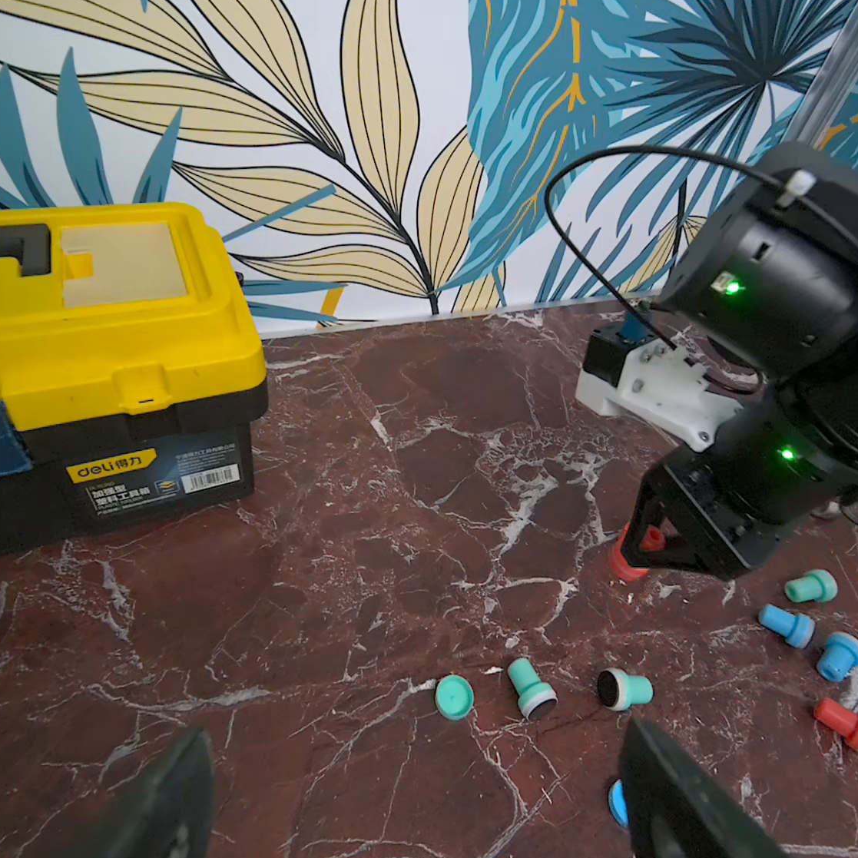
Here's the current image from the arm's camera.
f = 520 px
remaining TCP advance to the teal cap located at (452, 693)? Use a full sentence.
In the pointing direction, the distance still to close between the jaws and the teal cap located at (452, 693) is 192 millimeters.

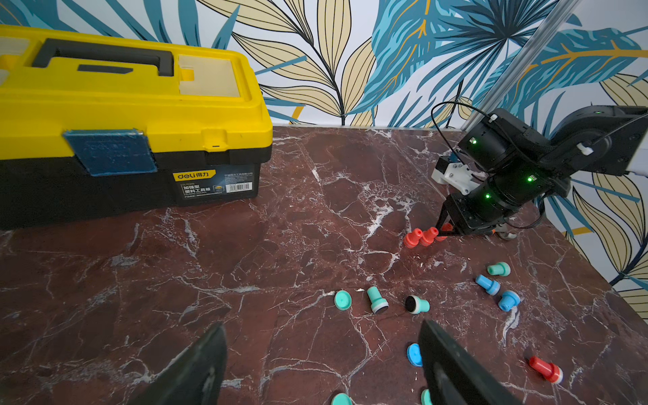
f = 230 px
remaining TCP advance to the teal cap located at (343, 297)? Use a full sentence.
In the pointing direction, the distance still to close between the jaws and the teal cap located at (343, 297) is 192 millimeters.

